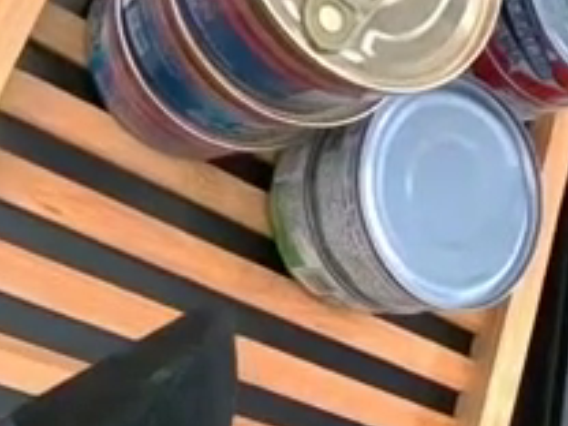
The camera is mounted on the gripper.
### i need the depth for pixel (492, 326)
around 38.7 cm

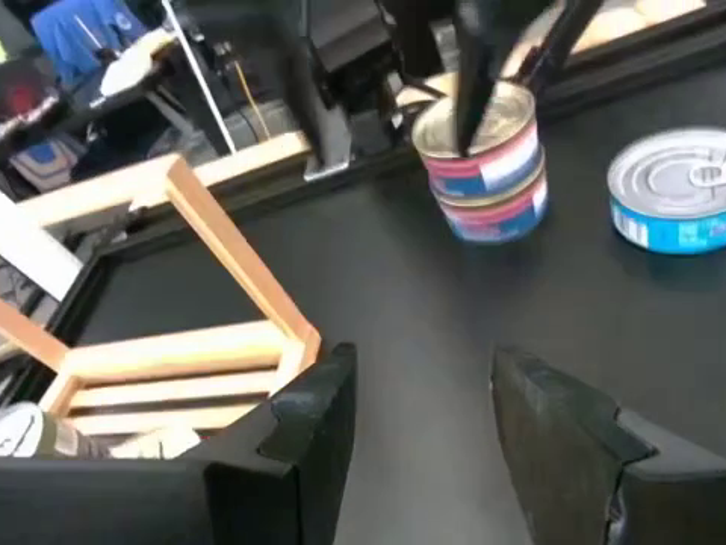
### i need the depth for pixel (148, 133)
around 231.4 cm

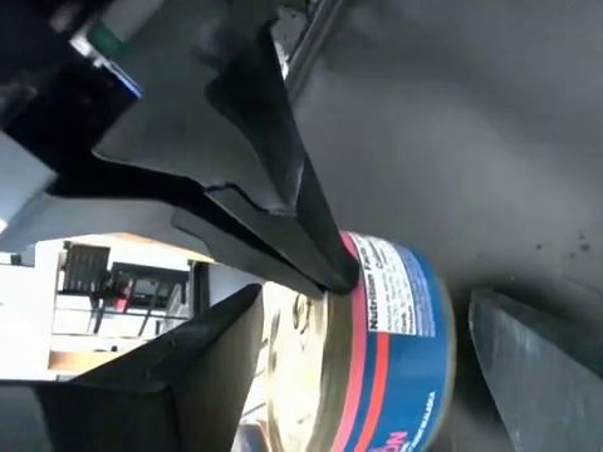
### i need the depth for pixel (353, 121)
around 27.2 cm

